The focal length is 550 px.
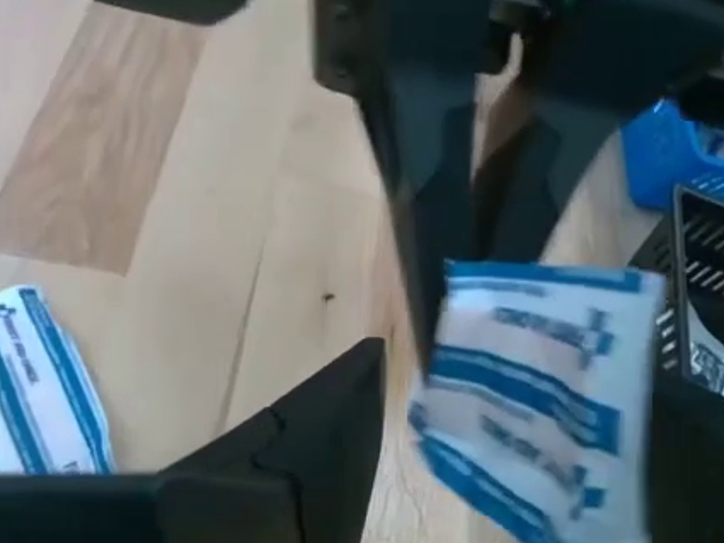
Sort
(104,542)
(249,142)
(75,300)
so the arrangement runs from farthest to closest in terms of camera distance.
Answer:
(249,142) > (75,300) > (104,542)

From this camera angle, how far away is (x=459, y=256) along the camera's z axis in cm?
9.3

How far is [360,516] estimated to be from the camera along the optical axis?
87 millimetres

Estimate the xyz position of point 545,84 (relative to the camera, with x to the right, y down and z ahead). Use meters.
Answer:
(0.031, -0.031, 0.089)

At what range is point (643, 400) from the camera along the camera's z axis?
2.63 inches

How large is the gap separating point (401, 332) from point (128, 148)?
0.413 ft

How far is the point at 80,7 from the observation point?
0.246m

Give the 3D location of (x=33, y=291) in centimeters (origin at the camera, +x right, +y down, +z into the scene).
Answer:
(-10.5, 0.7, 19.4)

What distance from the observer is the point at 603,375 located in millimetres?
67

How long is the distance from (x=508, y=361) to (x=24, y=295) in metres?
0.172

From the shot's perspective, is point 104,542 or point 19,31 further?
point 19,31

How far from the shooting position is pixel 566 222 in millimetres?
261

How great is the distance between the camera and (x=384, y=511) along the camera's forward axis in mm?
189

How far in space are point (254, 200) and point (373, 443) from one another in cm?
15.2

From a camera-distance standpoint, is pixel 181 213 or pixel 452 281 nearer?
pixel 452 281

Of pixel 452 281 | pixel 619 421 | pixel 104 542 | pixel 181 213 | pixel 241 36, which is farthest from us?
pixel 241 36

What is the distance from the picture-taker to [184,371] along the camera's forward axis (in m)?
0.194

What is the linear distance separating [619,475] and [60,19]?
0.871ft

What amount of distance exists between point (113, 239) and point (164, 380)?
55 mm

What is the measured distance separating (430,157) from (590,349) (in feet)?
0.130

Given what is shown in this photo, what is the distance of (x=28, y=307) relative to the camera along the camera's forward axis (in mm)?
192

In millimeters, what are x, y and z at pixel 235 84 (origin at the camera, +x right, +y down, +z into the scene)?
(-54, -82, 249)

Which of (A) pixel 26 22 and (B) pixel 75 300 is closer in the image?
(B) pixel 75 300
